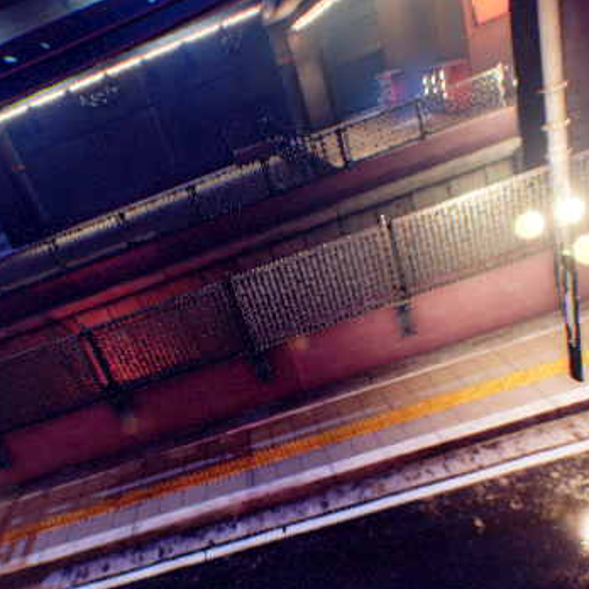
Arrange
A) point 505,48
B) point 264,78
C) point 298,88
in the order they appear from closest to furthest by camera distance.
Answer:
point 505,48, point 298,88, point 264,78

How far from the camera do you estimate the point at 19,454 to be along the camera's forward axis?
825 cm

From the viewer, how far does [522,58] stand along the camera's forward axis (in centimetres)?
1004

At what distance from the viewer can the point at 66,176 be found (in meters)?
47.8

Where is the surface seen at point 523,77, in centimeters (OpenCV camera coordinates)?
(367, -343, 1014)

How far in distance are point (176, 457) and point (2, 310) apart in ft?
43.9

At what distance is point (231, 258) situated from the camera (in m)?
18.6

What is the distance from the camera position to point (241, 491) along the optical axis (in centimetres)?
679

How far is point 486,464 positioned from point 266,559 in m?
2.80

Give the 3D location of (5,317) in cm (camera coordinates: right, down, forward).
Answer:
(-1027, 85, 1821)

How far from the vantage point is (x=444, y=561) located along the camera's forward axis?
532 centimetres

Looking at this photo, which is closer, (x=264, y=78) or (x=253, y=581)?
(x=253, y=581)

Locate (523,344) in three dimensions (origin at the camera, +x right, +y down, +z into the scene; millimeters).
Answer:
(3244, 805, 8246)

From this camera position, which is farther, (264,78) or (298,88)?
(264,78)

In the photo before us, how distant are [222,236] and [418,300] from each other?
440 inches

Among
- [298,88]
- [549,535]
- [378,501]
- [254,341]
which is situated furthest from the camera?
[298,88]

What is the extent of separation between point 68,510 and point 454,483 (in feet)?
17.9

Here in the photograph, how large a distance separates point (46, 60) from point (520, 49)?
25.9 ft

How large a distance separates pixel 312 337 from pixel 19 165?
118ft

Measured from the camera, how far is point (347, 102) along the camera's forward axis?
174 ft

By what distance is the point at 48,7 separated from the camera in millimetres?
16139

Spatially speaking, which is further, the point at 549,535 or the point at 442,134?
the point at 442,134

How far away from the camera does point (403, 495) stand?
20.7ft
